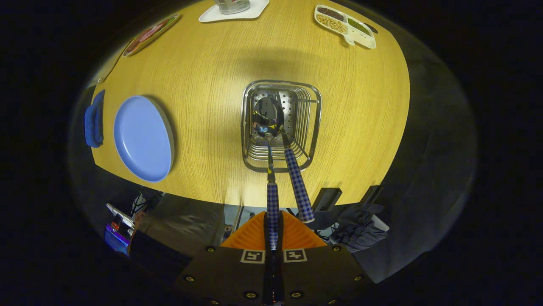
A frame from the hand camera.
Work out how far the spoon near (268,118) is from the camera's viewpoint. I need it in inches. 8.0
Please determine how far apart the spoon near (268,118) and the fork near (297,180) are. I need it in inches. 4.8
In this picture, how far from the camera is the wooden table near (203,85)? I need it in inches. 7.3
